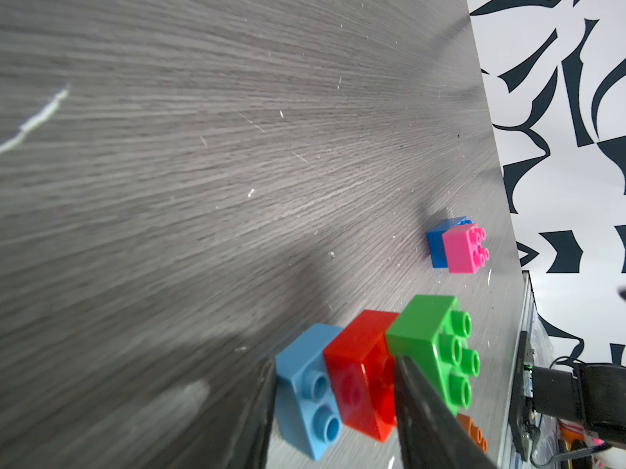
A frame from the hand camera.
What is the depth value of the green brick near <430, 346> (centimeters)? It's 8.2 cm away.
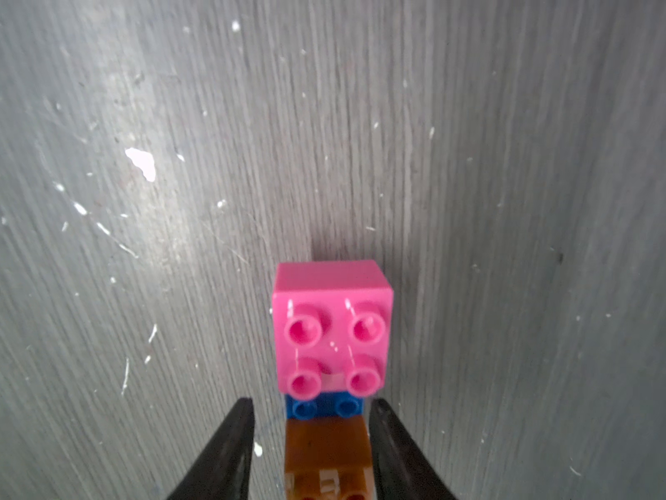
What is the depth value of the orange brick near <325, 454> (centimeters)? It's 9.0 cm away.
